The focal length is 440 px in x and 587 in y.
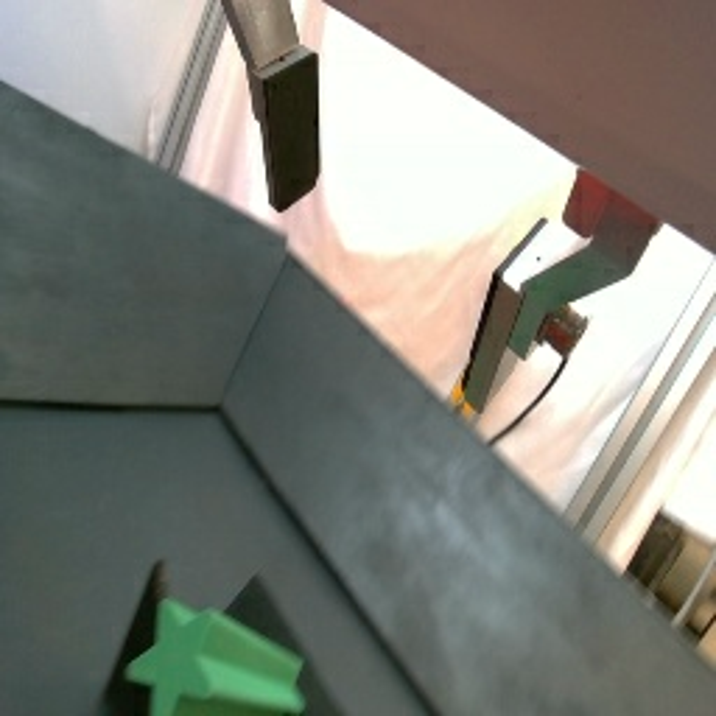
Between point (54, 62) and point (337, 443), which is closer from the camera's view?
point (337, 443)

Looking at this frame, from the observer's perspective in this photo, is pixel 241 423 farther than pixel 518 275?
Yes

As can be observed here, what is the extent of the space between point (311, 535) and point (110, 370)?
0.766ft

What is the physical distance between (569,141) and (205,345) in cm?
49.7

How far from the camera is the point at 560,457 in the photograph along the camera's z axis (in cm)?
54.7

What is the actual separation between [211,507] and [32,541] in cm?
14.8

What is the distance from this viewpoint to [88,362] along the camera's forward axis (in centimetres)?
40.5

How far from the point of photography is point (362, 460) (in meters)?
0.49

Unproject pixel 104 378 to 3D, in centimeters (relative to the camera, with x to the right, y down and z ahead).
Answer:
(-23.4, 1.3, 41.6)

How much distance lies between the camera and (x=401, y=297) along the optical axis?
0.66 metres

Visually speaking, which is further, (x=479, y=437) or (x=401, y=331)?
(x=401, y=331)

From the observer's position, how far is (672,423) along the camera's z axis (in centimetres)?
47.7

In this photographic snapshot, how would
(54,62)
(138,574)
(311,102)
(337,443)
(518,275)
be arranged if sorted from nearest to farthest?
(518,275), (311,102), (138,574), (337,443), (54,62)

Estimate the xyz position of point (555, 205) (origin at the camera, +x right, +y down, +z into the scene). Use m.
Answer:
(0.268, -0.152, 0.567)

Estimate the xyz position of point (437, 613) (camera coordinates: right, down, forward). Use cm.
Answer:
(8.3, 17.9, 41.1)

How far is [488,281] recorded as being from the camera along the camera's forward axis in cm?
60.5

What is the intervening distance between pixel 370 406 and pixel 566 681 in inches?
10.99

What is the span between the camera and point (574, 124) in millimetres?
70

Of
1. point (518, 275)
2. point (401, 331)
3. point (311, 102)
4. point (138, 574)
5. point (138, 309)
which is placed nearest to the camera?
point (518, 275)

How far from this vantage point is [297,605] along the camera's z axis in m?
0.39

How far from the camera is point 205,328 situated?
525 mm

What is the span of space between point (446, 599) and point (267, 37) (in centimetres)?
39.7

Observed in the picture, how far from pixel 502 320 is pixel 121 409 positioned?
42.2 cm
